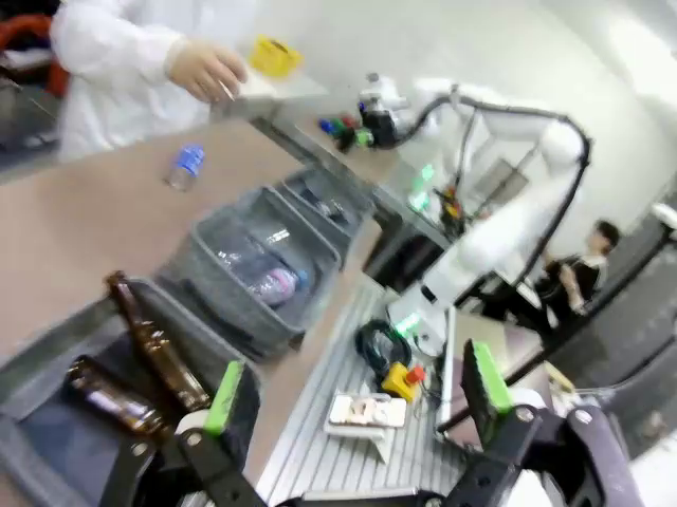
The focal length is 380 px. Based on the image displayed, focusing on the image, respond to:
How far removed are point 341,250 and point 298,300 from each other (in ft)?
0.678

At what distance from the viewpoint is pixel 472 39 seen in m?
2.641

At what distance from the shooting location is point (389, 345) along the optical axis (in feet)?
3.245

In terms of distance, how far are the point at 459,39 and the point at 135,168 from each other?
2.912 metres

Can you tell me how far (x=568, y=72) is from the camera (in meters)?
2.479

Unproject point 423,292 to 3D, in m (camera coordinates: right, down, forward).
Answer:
(0.225, 0.089, 1.017)

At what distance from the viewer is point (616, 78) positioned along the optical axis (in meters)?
2.332

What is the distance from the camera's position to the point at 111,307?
0.424 m

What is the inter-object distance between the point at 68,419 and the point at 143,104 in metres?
0.700

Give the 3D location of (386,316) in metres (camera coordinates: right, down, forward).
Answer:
(0.136, 0.168, 1.112)

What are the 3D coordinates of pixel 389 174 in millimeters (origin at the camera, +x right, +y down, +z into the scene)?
(298, -509, 2258)

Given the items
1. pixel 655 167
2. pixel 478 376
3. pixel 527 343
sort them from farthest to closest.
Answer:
1. pixel 655 167
2. pixel 527 343
3. pixel 478 376

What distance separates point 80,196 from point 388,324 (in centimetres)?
79.8

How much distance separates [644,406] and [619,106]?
7.979ft

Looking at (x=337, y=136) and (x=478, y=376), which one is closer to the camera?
(x=478, y=376)

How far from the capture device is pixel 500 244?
0.868 metres

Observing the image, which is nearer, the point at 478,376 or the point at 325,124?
the point at 478,376

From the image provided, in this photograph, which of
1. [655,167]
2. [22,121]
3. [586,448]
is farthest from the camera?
[655,167]

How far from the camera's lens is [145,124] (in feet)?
2.581

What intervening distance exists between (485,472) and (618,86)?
3548 mm

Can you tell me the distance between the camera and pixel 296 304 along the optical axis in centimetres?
68.2

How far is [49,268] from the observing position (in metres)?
0.427

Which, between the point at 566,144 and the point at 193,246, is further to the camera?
the point at 566,144
